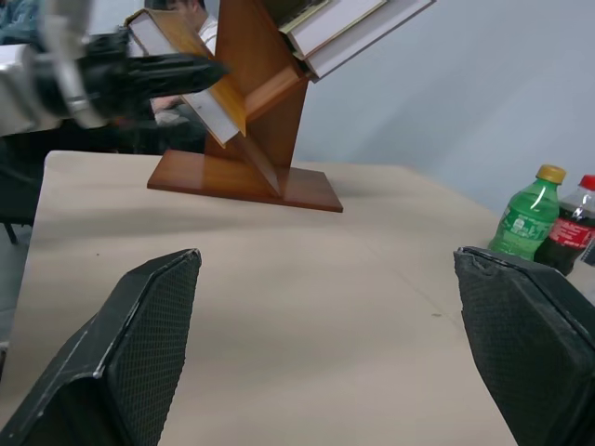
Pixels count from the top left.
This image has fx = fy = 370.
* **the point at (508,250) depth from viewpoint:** 50 centimetres
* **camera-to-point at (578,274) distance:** 55 centimetres
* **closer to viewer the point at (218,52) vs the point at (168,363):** the point at (168,363)
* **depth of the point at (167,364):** 8 centimetres
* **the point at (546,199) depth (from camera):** 47 centimetres
